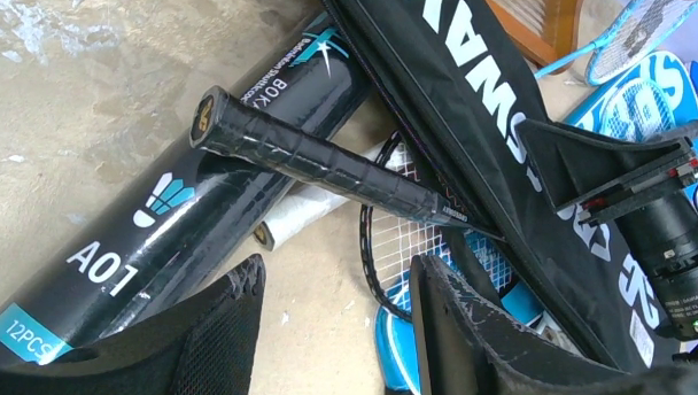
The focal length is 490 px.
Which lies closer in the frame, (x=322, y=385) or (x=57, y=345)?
(x=57, y=345)

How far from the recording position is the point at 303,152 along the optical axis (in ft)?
0.791

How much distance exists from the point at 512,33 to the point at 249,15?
10.40 inches

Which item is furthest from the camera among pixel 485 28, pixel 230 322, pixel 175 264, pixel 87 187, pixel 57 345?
pixel 485 28

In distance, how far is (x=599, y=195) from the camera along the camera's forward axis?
36.8 centimetres

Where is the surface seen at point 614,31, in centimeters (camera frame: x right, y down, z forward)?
(27.2, -16.9, 48.2)

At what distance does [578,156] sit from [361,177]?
0.643 ft

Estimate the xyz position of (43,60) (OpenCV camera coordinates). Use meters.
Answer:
(-0.162, -0.073, 0.266)

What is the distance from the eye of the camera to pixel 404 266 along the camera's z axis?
15.82 inches

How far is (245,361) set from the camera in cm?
11.8

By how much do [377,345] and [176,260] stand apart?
0.197m

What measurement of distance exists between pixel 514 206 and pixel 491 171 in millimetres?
38

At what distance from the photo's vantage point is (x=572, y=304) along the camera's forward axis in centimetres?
41.7

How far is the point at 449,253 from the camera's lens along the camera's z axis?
414 millimetres

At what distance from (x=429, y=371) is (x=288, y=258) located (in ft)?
0.763

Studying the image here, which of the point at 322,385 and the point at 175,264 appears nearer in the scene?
the point at 175,264

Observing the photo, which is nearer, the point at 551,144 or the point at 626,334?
the point at 551,144

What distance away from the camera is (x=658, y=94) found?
68.5 cm

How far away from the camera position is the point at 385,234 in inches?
15.54

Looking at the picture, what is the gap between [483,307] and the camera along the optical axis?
10.3cm

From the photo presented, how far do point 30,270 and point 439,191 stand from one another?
0.252 metres

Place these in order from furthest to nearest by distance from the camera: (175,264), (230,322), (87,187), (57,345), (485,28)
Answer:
(485,28), (87,187), (175,264), (57,345), (230,322)

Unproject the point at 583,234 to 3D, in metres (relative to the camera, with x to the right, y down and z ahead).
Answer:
(0.214, 0.034, 0.438)
